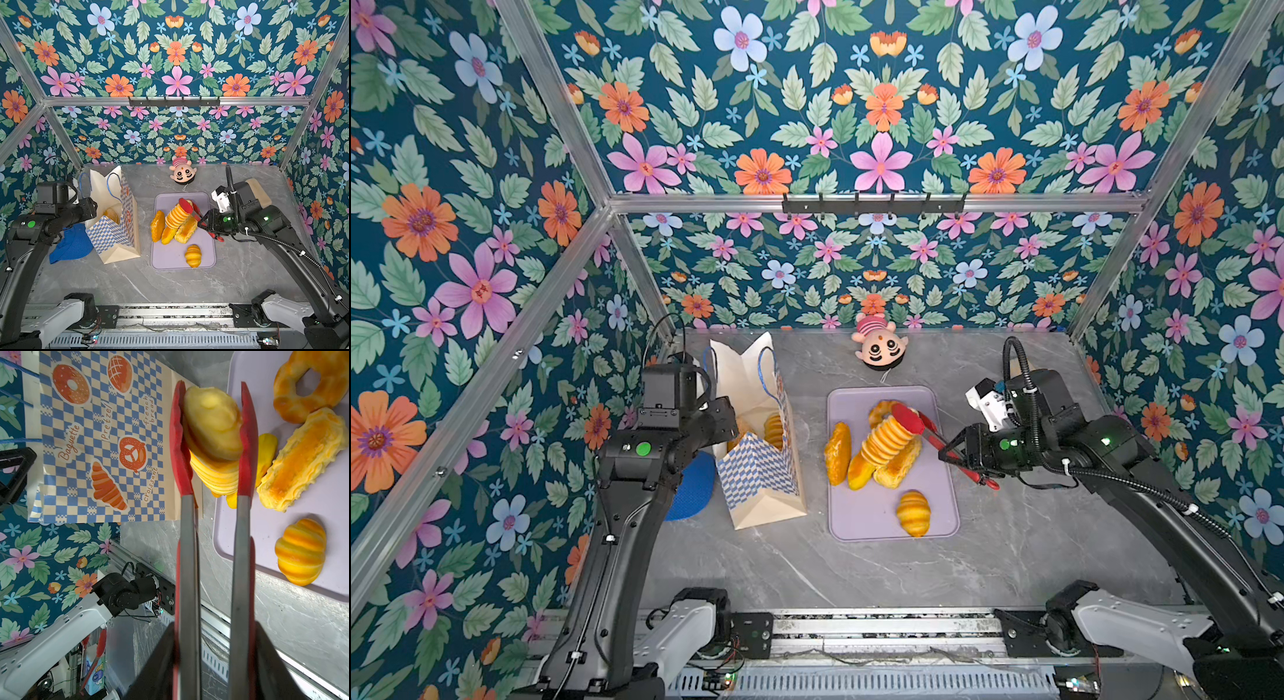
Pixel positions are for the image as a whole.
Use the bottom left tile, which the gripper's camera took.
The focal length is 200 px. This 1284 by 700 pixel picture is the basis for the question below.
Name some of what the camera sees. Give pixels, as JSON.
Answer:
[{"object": "ring doughnut", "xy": [312, 381]}, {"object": "ridged striped loaf", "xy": [211, 427]}]

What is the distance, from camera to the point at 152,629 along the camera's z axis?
60.2cm

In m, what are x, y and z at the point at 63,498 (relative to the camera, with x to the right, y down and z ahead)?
(-0.138, -0.033, 0.284)

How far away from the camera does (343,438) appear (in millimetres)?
200

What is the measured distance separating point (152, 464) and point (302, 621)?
1.154 feet

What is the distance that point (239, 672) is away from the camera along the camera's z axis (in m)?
0.06

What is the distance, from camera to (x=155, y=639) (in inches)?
23.38

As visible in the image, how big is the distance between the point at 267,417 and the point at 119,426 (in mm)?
243

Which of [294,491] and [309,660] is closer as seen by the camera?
[294,491]

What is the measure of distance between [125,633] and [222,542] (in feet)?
1.77

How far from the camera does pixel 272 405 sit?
29.5 centimetres

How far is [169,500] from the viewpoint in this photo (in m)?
0.38

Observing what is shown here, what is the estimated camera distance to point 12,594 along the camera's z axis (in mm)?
686

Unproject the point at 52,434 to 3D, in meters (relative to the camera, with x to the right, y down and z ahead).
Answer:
(-0.148, -0.107, 0.278)

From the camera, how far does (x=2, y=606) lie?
678mm

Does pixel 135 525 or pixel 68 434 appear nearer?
pixel 68 434

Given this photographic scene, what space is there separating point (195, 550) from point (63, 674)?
4.774 ft
